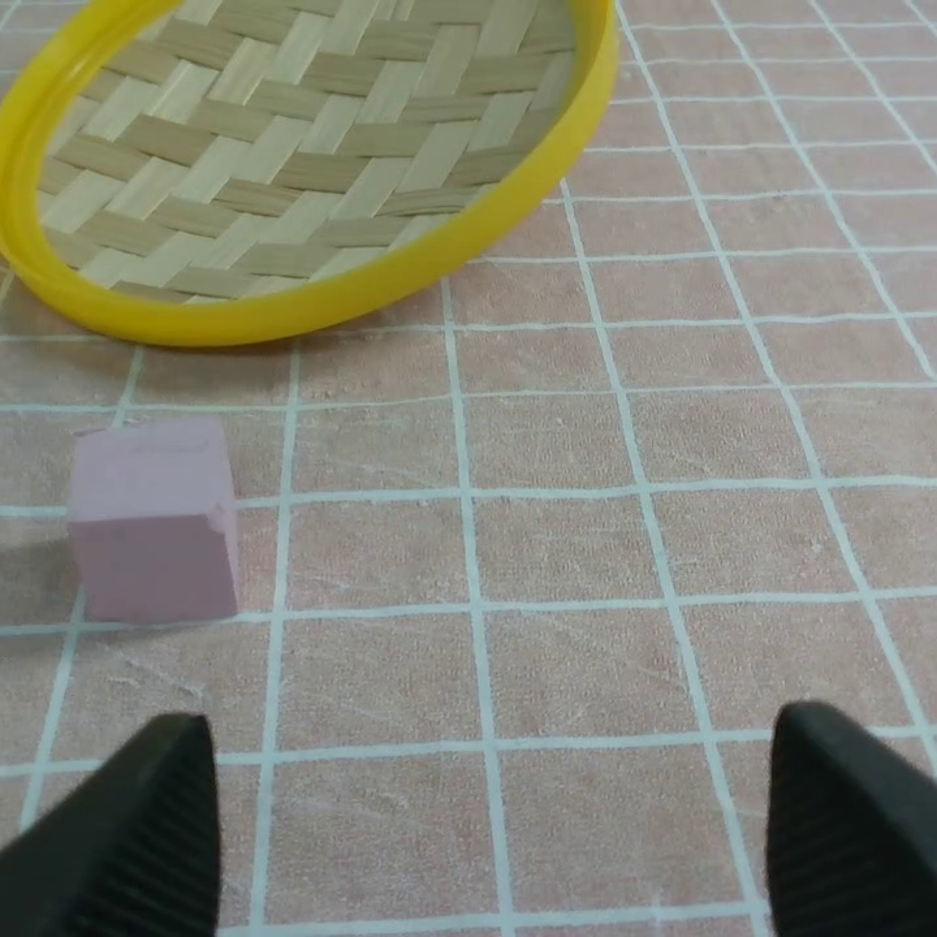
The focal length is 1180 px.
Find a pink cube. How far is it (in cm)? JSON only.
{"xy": [154, 505], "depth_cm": 26.1}
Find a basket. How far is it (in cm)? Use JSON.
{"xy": [258, 158], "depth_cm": 41.4}
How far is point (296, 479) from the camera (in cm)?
31.7
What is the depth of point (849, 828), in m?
0.097
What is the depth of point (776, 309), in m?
0.375
